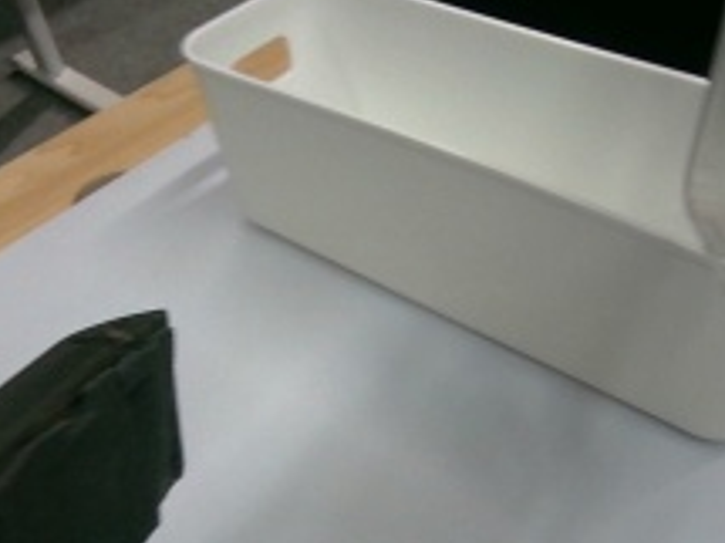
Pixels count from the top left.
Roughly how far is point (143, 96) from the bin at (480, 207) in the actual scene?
Around 340 mm, point to point.
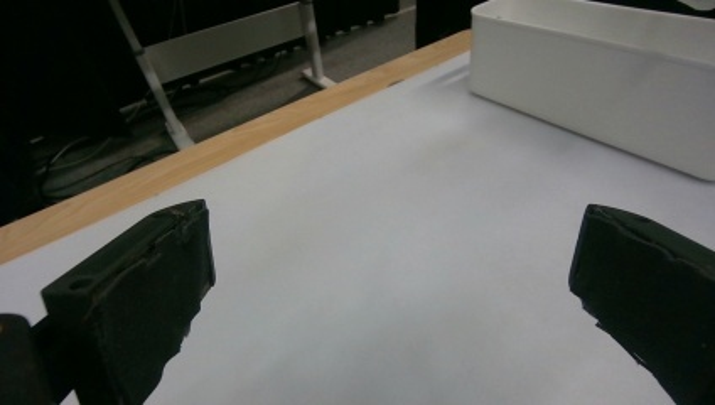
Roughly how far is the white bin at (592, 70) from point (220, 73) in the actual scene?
Around 2091 mm, point to point.
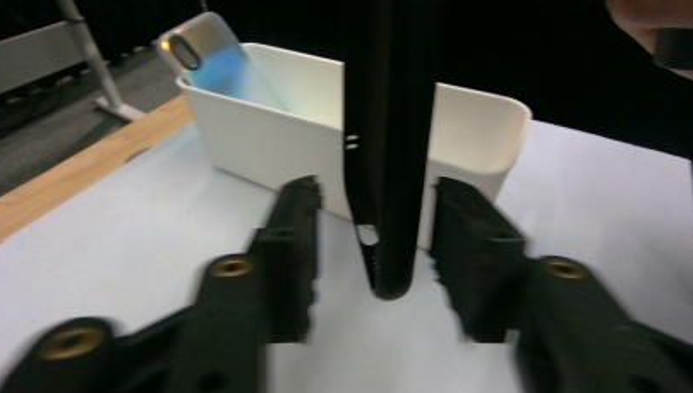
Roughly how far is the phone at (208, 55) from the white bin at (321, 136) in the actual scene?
Around 148 mm, point to point.
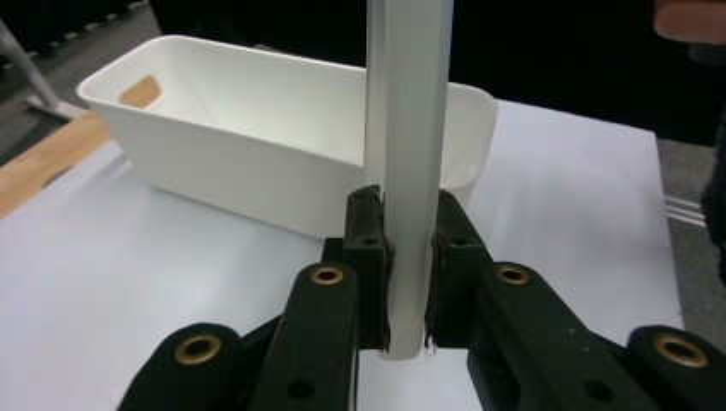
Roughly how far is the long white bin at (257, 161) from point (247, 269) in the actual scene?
Around 84 mm, point to point.
